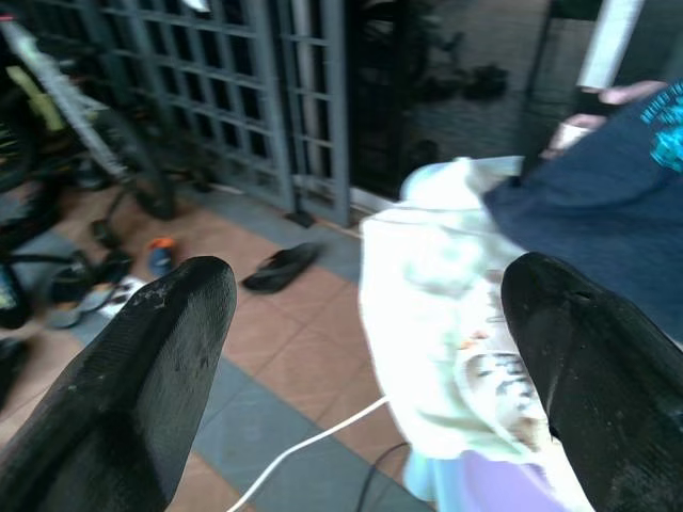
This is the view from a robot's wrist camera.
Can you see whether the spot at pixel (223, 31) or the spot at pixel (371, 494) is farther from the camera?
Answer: spot at pixel (223, 31)
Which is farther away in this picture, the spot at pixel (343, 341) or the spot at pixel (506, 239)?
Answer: spot at pixel (343, 341)
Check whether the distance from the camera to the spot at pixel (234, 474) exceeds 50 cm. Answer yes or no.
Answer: Yes.
